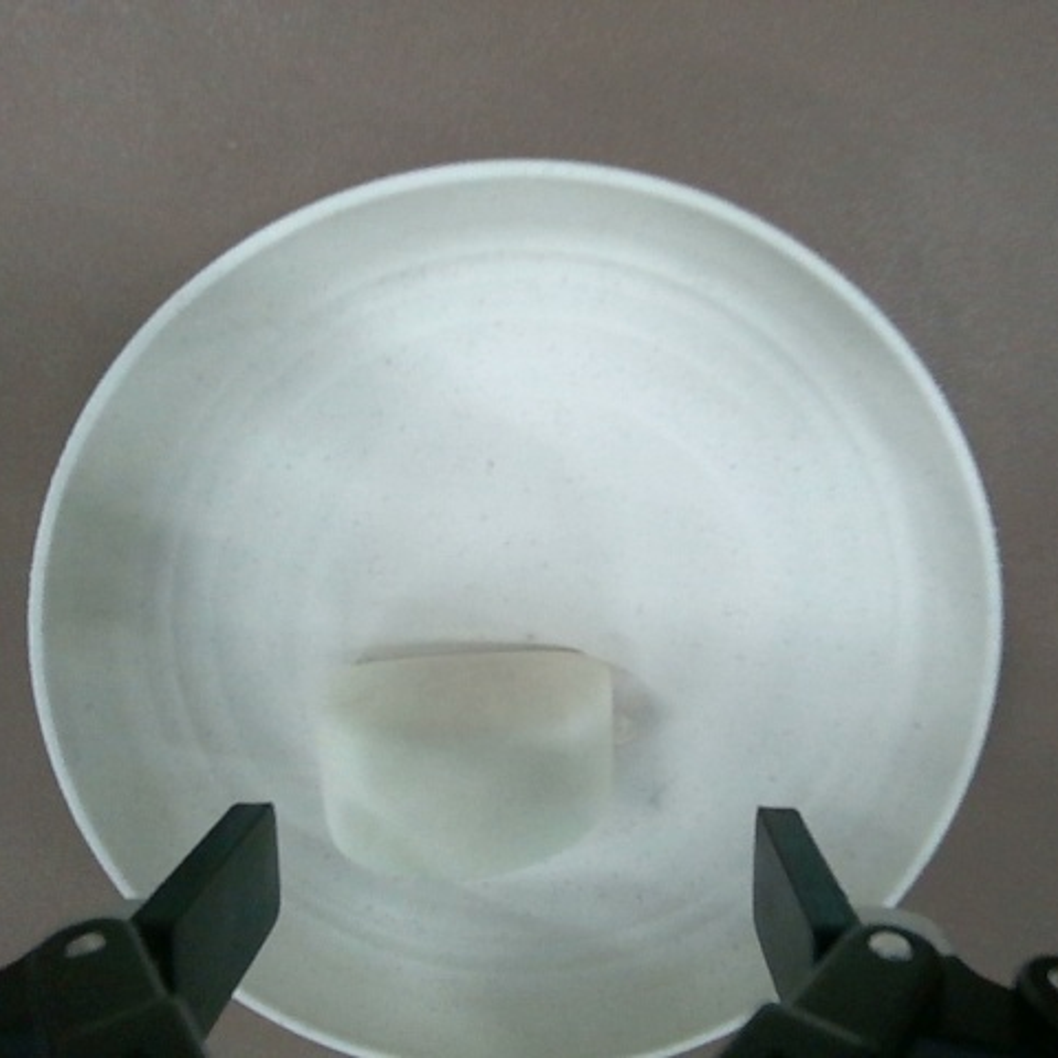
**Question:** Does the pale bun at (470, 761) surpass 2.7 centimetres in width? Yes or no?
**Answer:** yes

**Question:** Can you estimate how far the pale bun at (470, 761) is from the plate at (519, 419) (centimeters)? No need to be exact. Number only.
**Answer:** 8

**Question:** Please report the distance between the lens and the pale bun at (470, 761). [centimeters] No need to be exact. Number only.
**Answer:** 19

